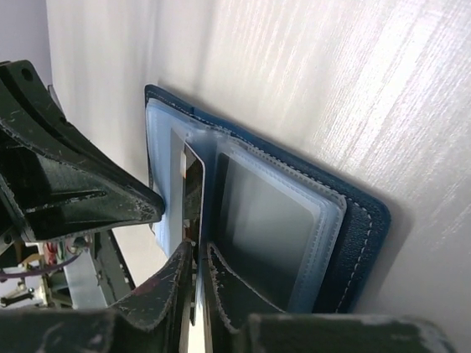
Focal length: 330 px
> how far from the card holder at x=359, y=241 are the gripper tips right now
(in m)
0.075
